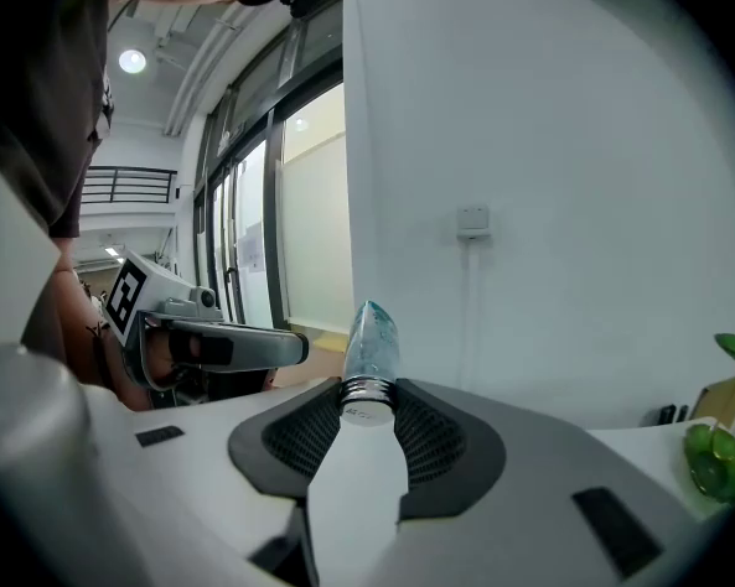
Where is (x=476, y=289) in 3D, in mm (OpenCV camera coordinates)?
(304, -11, 478)

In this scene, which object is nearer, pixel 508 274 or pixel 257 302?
pixel 508 274

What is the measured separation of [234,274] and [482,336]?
7.309 ft

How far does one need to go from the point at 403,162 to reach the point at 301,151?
1.12 m

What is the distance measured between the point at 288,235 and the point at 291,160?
61.4 cm

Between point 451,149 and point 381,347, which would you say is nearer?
point 381,347

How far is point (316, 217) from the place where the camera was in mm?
1177

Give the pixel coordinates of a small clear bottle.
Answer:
(371, 338)

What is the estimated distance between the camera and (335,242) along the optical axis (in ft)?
3.69

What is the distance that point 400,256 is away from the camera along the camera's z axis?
0.57 m

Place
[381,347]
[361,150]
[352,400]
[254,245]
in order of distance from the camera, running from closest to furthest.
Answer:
1. [352,400]
2. [381,347]
3. [361,150]
4. [254,245]

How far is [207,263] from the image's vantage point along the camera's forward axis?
220.2 cm

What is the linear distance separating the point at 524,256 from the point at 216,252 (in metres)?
3.07

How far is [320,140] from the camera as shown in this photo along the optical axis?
1.07 m

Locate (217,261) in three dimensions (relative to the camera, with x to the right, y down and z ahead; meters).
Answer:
(-2.040, -0.421, 2.136)

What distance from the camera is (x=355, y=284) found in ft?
2.12

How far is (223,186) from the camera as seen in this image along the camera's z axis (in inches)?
69.48

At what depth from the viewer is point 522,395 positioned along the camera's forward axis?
17.18 inches
